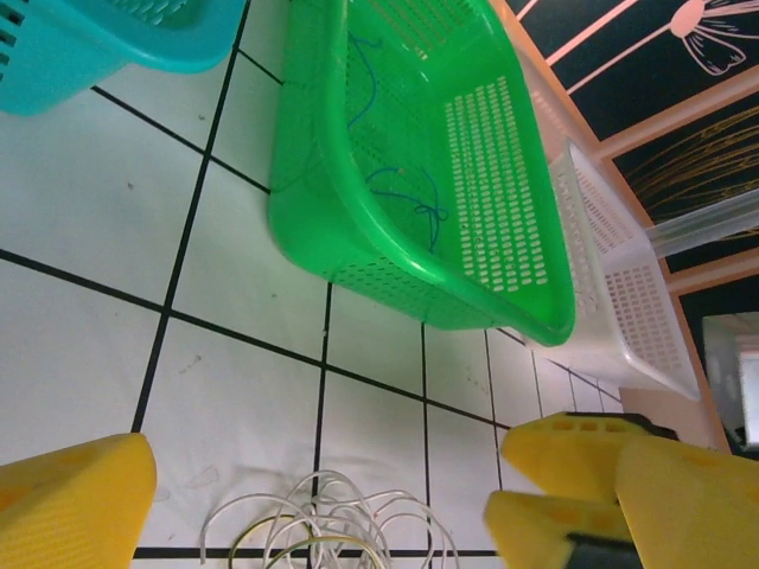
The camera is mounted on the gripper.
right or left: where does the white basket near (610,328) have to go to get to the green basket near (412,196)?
left
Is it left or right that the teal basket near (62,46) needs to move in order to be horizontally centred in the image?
right
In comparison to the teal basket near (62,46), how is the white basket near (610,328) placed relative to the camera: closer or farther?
farther
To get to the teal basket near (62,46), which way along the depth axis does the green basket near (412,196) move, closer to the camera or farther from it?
closer
